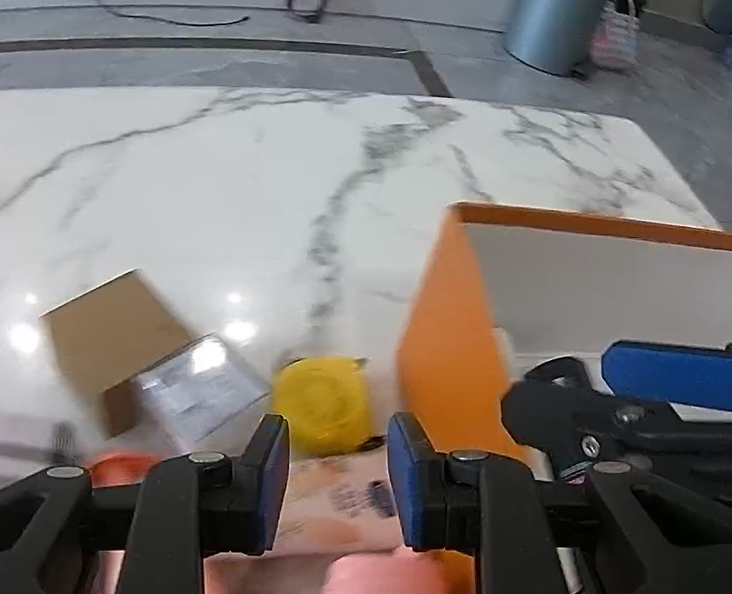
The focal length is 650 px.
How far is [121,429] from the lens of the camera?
310mm

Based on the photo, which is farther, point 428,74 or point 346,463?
point 428,74

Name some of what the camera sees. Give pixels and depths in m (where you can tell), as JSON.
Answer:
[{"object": "yellow tape measure", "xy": [319, 399], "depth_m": 0.331}, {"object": "clear case", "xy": [204, 396]}, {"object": "pink packet", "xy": [333, 500], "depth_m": 0.296}]

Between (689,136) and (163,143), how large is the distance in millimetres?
1617

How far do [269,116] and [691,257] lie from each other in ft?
1.164

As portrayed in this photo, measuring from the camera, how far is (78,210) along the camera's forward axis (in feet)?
1.360

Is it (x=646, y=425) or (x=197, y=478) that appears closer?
(x=197, y=478)

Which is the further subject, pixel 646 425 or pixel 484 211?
pixel 484 211

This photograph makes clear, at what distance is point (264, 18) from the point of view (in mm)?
1578

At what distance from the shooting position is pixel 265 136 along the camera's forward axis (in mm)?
512

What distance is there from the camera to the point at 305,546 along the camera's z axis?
275 millimetres

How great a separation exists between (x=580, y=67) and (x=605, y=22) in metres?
0.161

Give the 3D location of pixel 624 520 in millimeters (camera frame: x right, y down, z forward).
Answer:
(35, 30, 79)

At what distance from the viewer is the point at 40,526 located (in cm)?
7.5

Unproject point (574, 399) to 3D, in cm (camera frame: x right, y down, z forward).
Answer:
(5.4, 2.7, 16.4)

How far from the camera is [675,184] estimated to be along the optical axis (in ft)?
1.994

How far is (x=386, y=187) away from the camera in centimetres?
49.8

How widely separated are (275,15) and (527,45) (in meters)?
0.696
